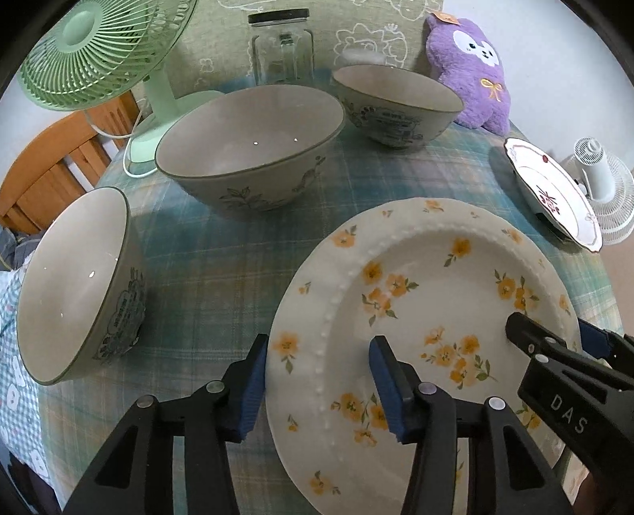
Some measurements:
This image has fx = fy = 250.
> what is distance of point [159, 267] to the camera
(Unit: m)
0.162 metres
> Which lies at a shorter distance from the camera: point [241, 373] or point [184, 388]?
point [241, 373]
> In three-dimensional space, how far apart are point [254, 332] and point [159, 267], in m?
0.096 metres
